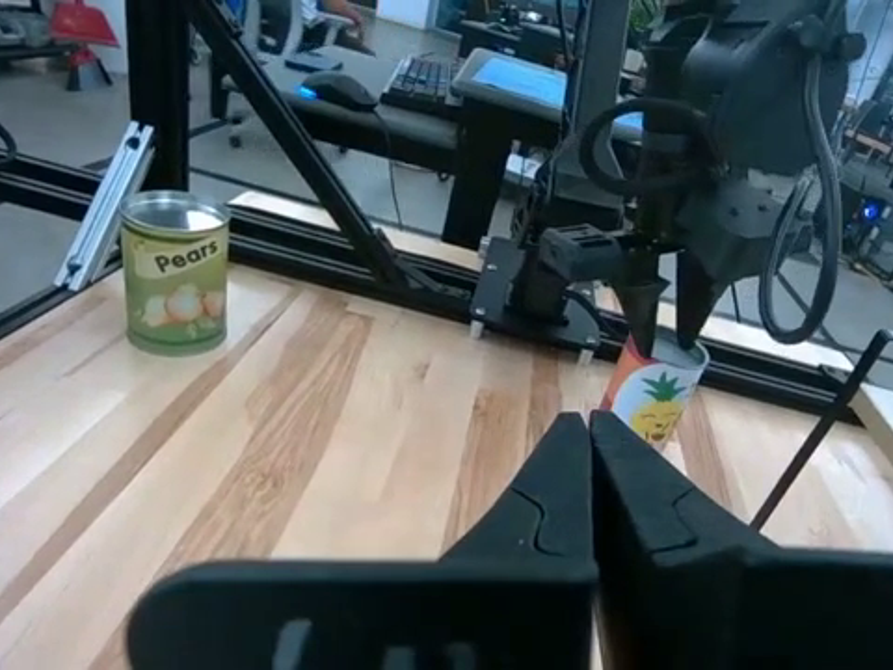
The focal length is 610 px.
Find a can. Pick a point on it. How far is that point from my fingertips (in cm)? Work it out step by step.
Where the fingertips would meet: at (574, 439), depth ≈ 10.9 cm
Can: at (172, 224), depth ≈ 40.3 cm
Forward = object depth − fingertip depth = 40.3 − 10.9 = 29.4 cm
Right of the fingertips ≈ -24.2 cm
Down from the fingertips ≈ -9.4 cm
Straight-line distance = √(forward² + right² + down²) = √(29.4² + (-24.2)² + (-9.4)²) = 39.2 cm
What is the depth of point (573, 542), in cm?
6.2
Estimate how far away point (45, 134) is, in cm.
274.5
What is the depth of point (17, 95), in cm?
309.8
